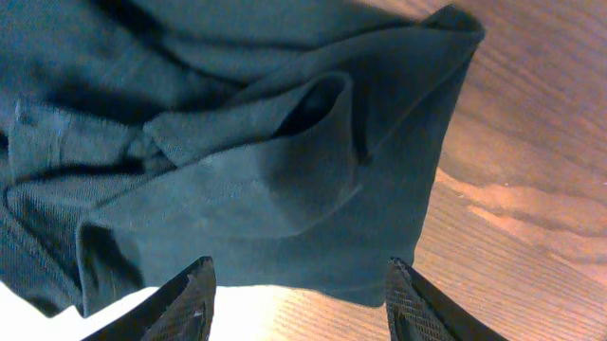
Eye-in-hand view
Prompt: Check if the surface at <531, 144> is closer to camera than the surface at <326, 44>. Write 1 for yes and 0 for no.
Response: 0

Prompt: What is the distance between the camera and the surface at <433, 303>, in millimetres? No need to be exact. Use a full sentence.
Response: The surface at <433, 303> appears at a camera distance of 66 mm.

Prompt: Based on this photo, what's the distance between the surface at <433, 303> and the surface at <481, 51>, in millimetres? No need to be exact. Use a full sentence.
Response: In the real scene, the surface at <433, 303> and the surface at <481, 51> are separated by 168 mm, point to point.

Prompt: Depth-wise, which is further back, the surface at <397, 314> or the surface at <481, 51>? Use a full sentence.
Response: Of the surface at <397, 314> and the surface at <481, 51>, the more remote from the camera is the surface at <481, 51>.

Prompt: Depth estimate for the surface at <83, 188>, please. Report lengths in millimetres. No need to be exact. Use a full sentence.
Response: The depth of the surface at <83, 188> is 160 mm.

